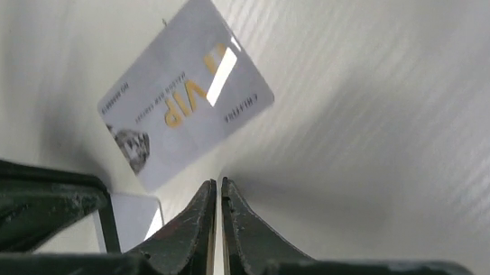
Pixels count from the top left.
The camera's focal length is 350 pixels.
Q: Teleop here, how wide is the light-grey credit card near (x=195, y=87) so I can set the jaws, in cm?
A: 5.3 cm.
